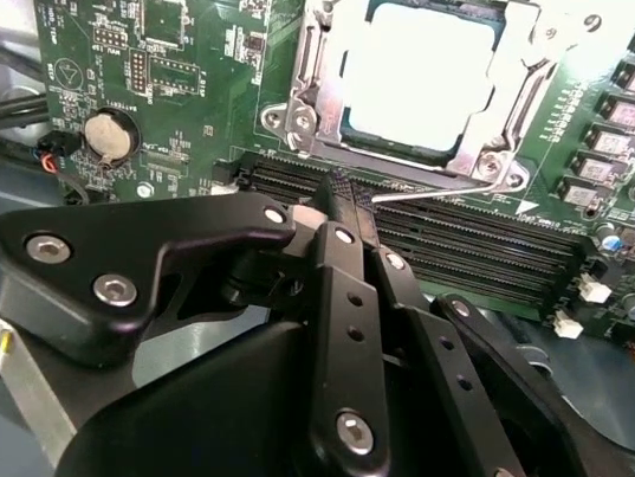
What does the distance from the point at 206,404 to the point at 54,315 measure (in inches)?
0.99

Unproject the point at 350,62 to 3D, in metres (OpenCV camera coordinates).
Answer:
(0.011, -0.059, 0.157)

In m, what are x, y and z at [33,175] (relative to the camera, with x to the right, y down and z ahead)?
(-0.141, -0.031, 0.227)

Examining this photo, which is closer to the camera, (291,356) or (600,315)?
(291,356)

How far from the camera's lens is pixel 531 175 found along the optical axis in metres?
0.176

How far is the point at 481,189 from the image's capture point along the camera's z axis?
17.9 cm

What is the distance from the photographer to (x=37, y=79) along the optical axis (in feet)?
0.653

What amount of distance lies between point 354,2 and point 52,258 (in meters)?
0.121

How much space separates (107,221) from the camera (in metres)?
0.083

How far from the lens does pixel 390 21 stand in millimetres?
148

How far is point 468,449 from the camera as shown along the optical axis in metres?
0.069

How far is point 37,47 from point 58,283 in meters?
0.178

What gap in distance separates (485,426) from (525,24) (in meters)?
0.124

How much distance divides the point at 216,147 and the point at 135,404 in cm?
14.4

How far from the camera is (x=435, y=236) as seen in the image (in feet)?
0.638

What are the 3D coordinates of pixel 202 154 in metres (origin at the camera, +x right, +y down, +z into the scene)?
(-0.048, -0.035, 0.193)

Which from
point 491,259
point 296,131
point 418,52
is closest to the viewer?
point 418,52

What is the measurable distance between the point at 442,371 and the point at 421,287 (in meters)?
0.128

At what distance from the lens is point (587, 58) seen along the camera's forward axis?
15.1cm

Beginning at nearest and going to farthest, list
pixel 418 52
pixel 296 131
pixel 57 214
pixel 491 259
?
1. pixel 57 214
2. pixel 418 52
3. pixel 296 131
4. pixel 491 259

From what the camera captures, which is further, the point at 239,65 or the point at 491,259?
the point at 491,259

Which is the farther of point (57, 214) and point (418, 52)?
point (418, 52)

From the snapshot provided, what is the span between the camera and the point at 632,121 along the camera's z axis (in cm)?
15.4
